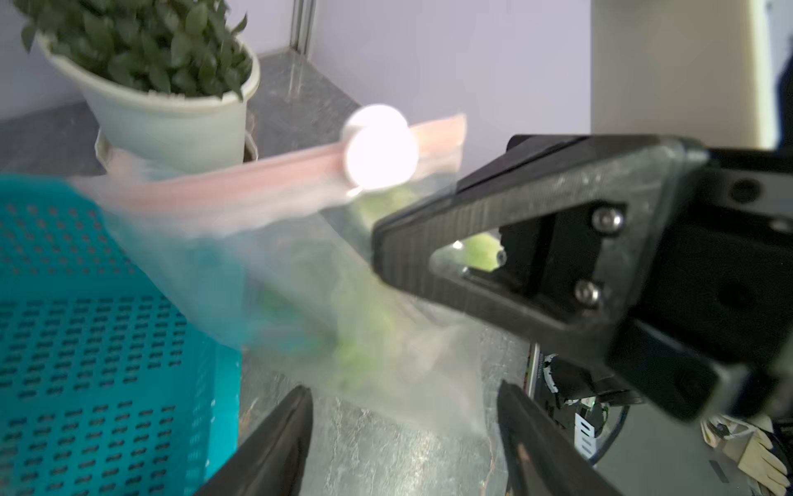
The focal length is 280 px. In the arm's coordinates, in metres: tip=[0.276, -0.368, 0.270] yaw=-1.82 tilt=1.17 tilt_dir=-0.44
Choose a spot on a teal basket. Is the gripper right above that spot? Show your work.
Teal basket: pixel (106, 344)
Spot straight below the gripper: (301, 450)
Error right in the picture ~ -0.188 m
Error up in the picture ~ 0.071 m
Picture right, in the arm's axes = (cos(yaw), sin(yaw)) = (cos(-1.82), sin(-1.82)) = (-0.247, -0.969)
Picture up, in the arm's axes = (-sin(yaw), cos(yaw)) = (0.969, -0.247)
Move = error right * picture right + error up * picture up = -0.188 * (-0.247, -0.969) + 0.071 * (0.969, -0.247) = (0.115, 0.165) m
New position = tip + move = (0.276, -0.368) + (0.115, 0.165) = (0.391, -0.203) m
Distance to move = sqrt(0.115**2 + 0.165**2) = 0.201 m
Lined up (within 0.02 m)? 0.201 >= 0.02, so no
